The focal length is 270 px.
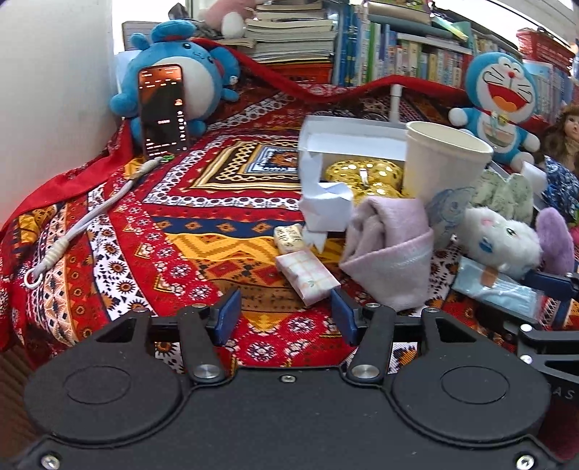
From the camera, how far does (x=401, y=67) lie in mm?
520

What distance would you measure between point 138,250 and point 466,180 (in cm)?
27.2

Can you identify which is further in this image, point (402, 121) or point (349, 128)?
point (402, 121)

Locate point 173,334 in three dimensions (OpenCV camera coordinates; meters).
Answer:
(-0.043, 0.040, 0.090)

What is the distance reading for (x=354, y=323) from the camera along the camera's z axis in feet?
0.308

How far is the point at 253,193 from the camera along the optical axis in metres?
0.284

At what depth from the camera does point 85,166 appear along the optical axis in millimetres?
344

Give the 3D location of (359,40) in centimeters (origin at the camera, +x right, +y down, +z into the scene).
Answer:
(16.0, -41.6, 47.9)

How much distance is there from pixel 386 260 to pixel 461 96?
0.550 metres

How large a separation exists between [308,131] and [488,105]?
1.239ft

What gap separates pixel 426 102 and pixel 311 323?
2.008 feet

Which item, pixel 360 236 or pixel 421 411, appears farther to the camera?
pixel 360 236

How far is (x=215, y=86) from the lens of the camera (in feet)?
1.538

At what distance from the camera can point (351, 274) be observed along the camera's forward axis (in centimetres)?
17.7

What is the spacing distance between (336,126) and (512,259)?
0.394 m

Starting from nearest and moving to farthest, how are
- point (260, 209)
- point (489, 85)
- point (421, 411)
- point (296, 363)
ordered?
point (421, 411) → point (296, 363) → point (260, 209) → point (489, 85)

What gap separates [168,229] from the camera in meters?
0.234

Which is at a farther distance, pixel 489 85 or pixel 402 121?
pixel 402 121

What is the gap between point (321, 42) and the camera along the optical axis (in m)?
0.470

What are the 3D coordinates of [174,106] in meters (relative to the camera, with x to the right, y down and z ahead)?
(-0.187, -0.201, 0.389)

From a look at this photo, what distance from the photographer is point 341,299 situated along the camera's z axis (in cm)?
11.6

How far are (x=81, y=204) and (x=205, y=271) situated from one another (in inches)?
9.31

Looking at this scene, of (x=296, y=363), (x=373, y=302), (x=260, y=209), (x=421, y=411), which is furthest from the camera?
(x=260, y=209)
